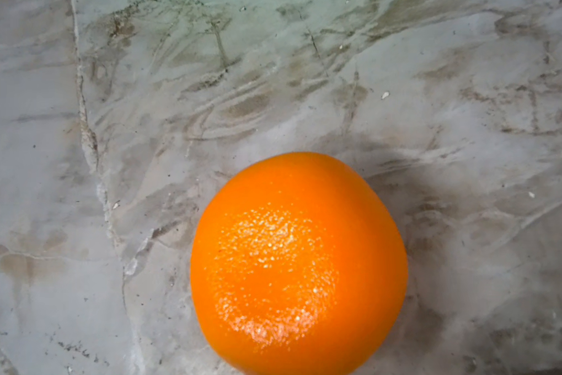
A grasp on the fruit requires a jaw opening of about 0.07m.
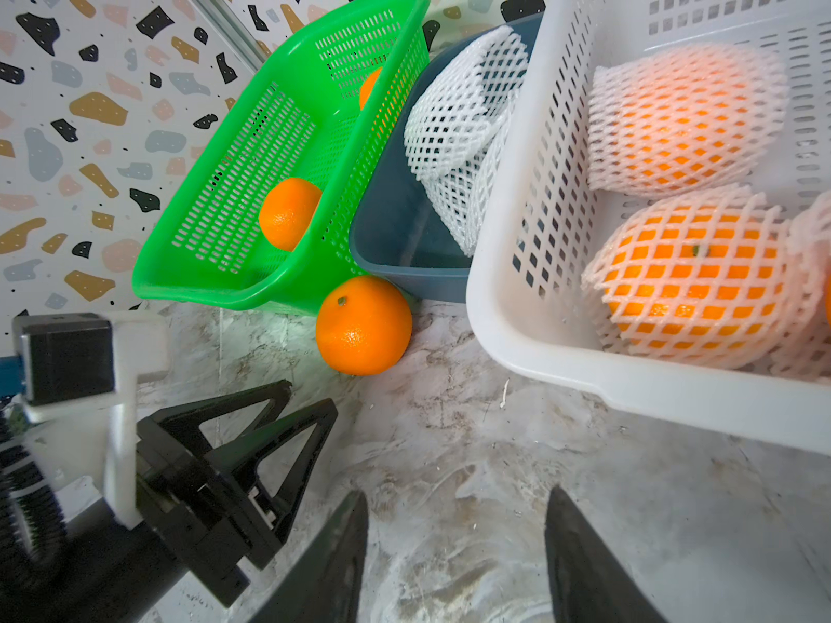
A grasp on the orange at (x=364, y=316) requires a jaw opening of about 0.07m.
